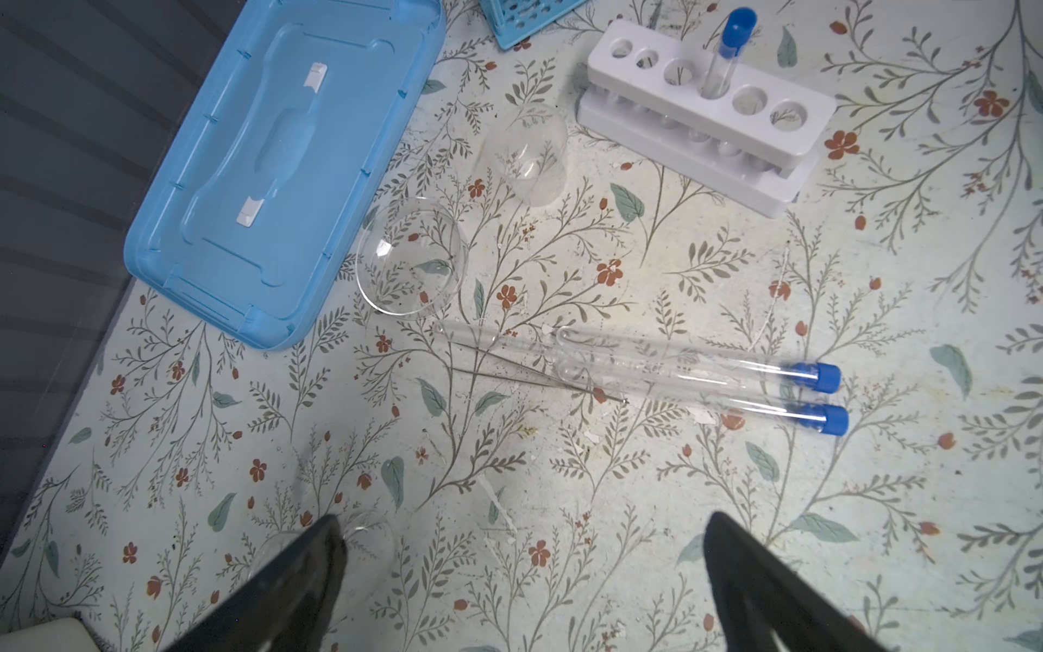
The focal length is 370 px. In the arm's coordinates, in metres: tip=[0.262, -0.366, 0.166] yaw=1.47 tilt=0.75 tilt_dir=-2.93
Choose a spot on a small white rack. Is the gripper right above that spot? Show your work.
Small white rack: at (699, 107)
Where the gripper would land: (583, 467)
Offset right in the picture ~ 0.082 m
Offset up in the picture ~ 0.190 m
Picture right, in the arm's axes = (cos(yaw), sin(yaw)) = (cos(1.47), sin(1.47)) = (0.101, 0.995)
Picture up, in the arm's axes = (-sin(yaw), cos(yaw)) = (-0.995, 0.101)
Move = offset right * picture right + offset up * picture up = 0.082 * (0.101, 0.995) + 0.190 * (-0.995, 0.101) = (-0.181, 0.101) m
Target = tip + move = (0.262, -0.366) + (-0.181, 0.101) = (0.081, -0.265) m
Distance to move = sqrt((-0.181)**2 + 0.101**2) = 0.207 m
Lined up (within 0.02 m)? 0.207 >= 0.02, so no
